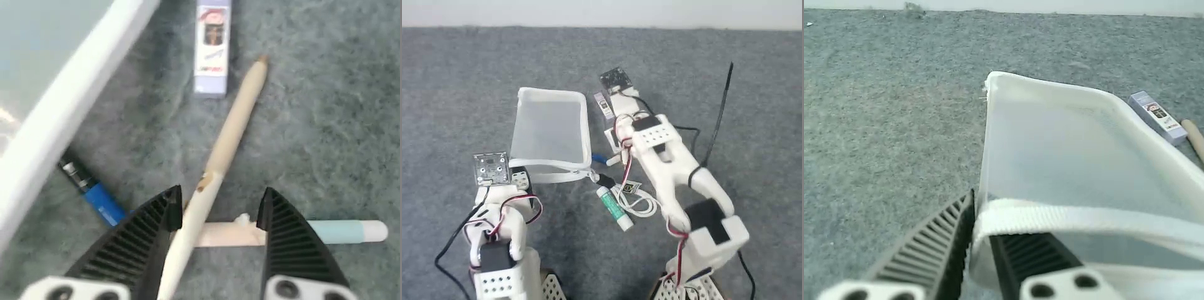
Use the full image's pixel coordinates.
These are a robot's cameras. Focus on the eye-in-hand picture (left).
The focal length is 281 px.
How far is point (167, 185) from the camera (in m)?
0.172
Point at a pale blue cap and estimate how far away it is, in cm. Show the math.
Position in the image: (331, 231)
Edge pixels: (347, 220), (347, 243)
Span in pixels = 243 - 220 = 23 px
Real span ≈ 1.3 cm
Distance = focal length * real span / span in pixels = 281 * 1.3 / 23 = 15.9 cm
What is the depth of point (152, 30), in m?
0.176
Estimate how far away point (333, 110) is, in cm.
17.4
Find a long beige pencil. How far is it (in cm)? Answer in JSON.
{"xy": [236, 122], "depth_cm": 16.4}
